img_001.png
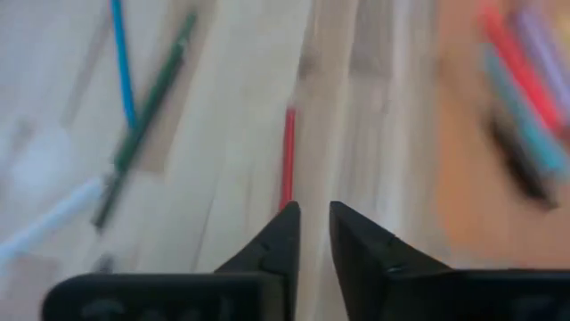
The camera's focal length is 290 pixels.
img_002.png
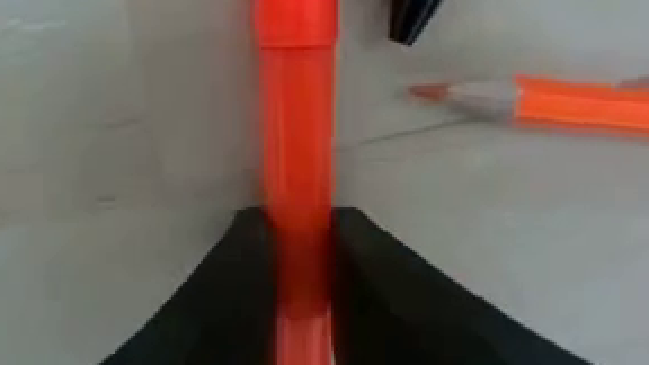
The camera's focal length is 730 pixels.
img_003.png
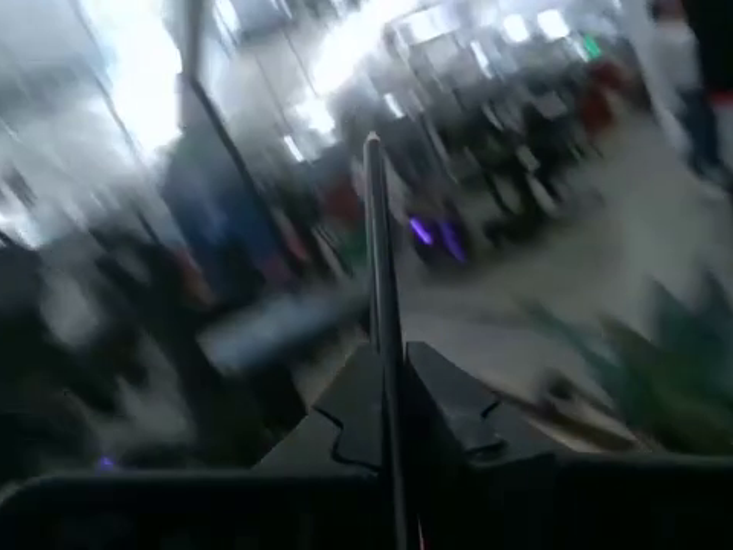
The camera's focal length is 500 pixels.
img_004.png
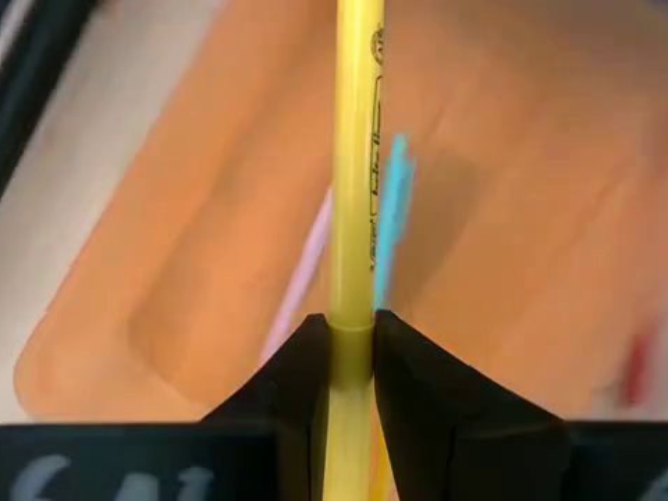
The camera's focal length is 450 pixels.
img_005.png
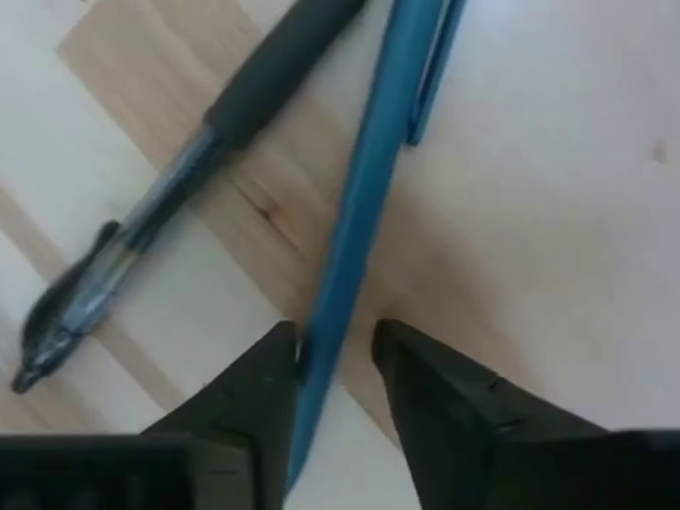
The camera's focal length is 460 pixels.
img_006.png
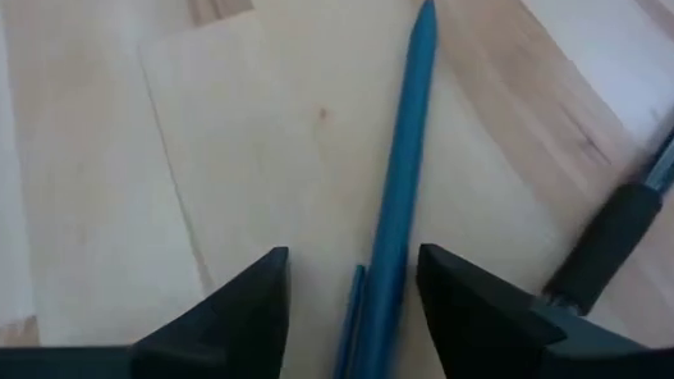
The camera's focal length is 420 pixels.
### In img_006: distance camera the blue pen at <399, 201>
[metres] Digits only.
0.107

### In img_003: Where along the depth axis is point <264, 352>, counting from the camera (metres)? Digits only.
1.116

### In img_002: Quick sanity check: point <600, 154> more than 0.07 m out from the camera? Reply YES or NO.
YES

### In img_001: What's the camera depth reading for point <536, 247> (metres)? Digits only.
0.201

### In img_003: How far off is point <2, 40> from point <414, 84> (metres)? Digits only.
2.958

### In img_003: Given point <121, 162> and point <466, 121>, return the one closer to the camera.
point <121, 162>

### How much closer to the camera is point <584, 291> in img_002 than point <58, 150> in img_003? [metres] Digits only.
3.128

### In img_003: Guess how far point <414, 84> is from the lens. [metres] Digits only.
4.066

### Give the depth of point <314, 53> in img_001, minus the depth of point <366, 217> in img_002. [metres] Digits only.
0.149

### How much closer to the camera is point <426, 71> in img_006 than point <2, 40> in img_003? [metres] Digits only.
2.996

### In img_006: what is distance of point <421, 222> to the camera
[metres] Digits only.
0.109

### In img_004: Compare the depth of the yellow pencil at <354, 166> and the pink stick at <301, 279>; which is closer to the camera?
yellow pencil

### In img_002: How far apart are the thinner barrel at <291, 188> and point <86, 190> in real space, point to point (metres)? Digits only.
0.029

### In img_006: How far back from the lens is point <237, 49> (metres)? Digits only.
0.131

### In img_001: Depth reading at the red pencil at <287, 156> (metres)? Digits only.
0.226

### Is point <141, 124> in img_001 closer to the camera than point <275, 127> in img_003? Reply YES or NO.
YES

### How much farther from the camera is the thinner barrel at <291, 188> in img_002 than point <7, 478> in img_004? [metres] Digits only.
0.065

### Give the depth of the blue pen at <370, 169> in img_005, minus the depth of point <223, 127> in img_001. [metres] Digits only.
-0.150

